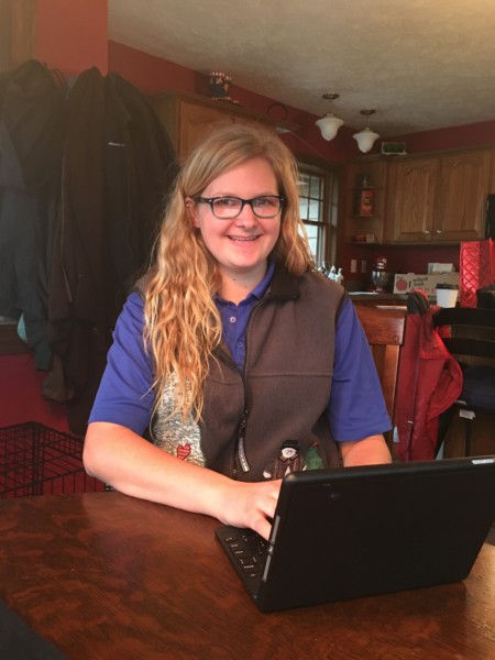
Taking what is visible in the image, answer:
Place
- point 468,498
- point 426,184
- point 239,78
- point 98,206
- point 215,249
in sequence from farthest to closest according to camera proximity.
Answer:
point 426,184, point 239,78, point 98,206, point 215,249, point 468,498

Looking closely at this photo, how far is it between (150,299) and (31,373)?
112cm

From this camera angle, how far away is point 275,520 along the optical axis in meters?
0.55

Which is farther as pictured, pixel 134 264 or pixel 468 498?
pixel 134 264

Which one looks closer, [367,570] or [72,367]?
[367,570]

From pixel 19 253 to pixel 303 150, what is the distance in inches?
170

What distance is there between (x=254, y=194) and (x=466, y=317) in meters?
1.27

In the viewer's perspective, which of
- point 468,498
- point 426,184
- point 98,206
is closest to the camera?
point 468,498

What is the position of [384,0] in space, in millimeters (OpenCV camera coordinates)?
(778, -1871, 3270)

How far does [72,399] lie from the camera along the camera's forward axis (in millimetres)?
2037

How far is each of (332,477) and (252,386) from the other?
1.95ft

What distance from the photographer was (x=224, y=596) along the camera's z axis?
24.3 inches

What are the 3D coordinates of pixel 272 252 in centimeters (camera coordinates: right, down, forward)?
(6, -18, 131)

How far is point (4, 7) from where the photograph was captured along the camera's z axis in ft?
6.54

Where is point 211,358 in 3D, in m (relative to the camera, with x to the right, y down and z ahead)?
(-0.07, 0.05, 1.13)

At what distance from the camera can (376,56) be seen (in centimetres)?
411

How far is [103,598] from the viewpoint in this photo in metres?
0.60

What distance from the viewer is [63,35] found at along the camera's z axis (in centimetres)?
212

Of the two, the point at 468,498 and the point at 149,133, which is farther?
the point at 149,133

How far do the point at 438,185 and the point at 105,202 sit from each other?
15.7 feet

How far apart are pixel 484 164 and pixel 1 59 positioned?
483 centimetres

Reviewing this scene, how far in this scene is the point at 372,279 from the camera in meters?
6.33

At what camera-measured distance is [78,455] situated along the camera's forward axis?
2.02 metres
